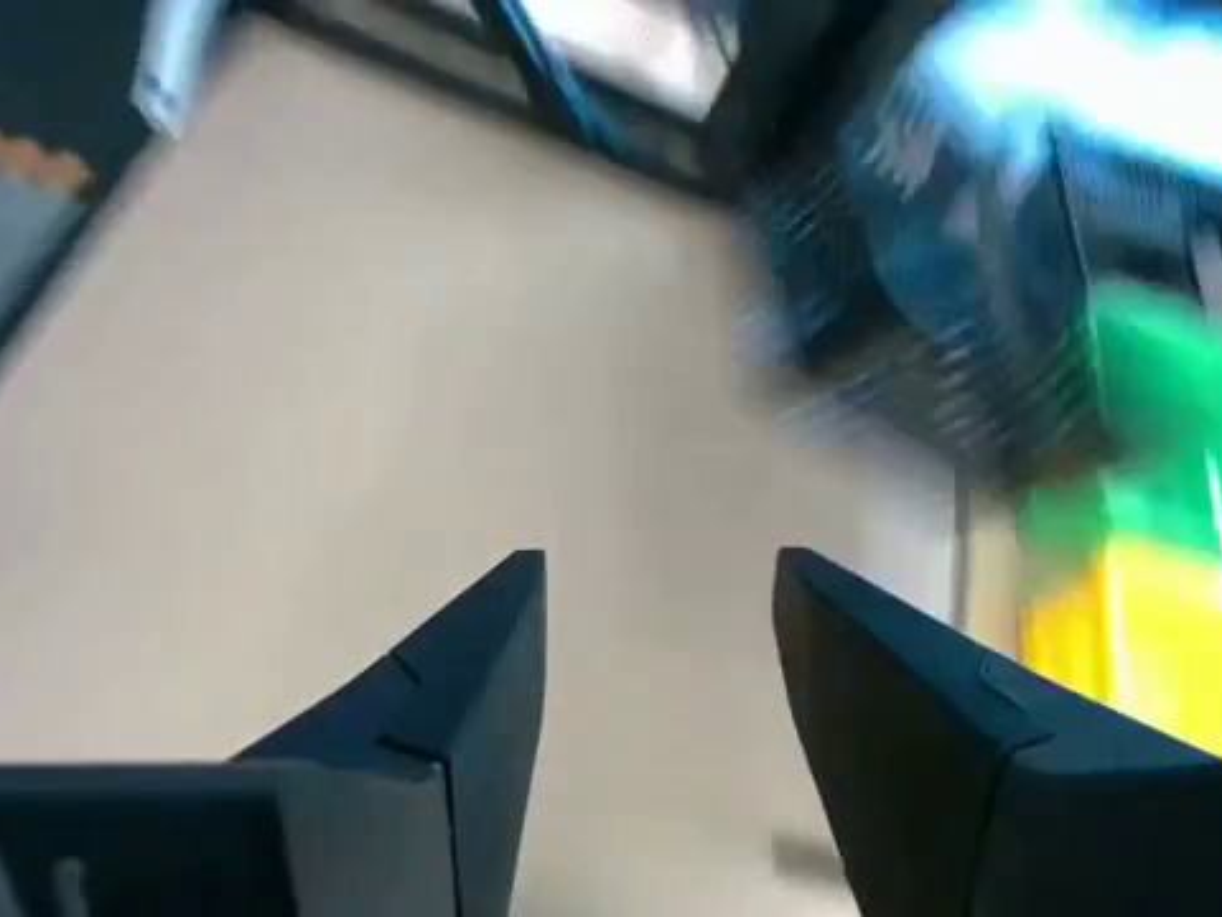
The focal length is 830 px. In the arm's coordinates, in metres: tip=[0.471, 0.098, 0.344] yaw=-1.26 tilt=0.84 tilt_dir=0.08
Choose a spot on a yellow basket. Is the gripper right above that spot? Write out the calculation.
Yellow basket: pixel (1215, 650)
Where the gripper would land: (453, 792)
Error right in the picture ~ 0.292 m
Error up in the picture ~ 0.046 m
Picture right, in the arm's axes = (cos(yaw), sin(yaw)) = (cos(-1.26), sin(-1.26)) = (0.306, -0.952)
Picture up, in the arm's axes = (-sin(yaw), cos(yaw)) = (0.952, 0.306)
Move = error right * picture right + error up * picture up = 0.292 * (0.306, -0.952) + 0.046 * (0.952, 0.306) = (0.133, -0.264) m
New position = tip + move = (0.471, 0.098) + (0.133, -0.264) = (0.604, -0.166) m
Length of the move = sqrt(0.133**2 + (-0.264)**2) = 0.296 m
Lined up (within 0.02 m)? 0.296 >= 0.02, so no
